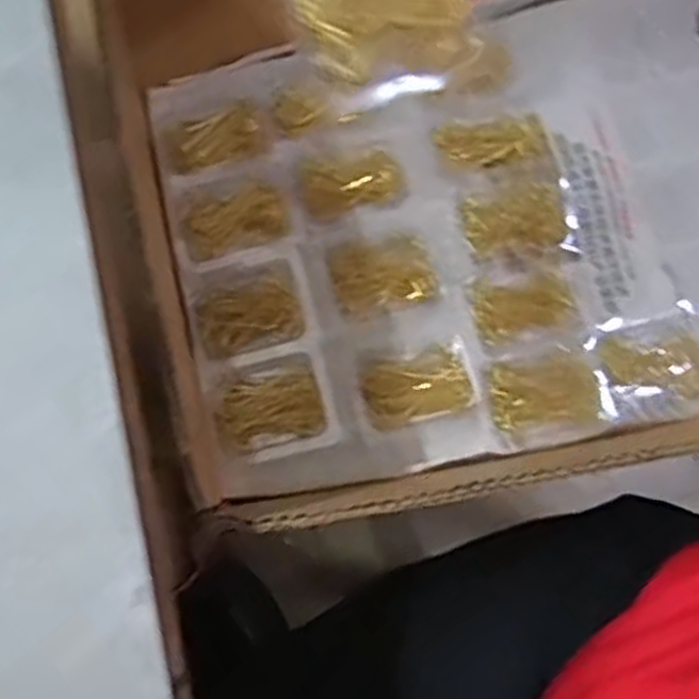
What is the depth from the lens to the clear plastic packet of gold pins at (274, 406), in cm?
58.5
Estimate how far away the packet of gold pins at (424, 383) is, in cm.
57.8
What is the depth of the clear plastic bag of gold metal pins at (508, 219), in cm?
63.1
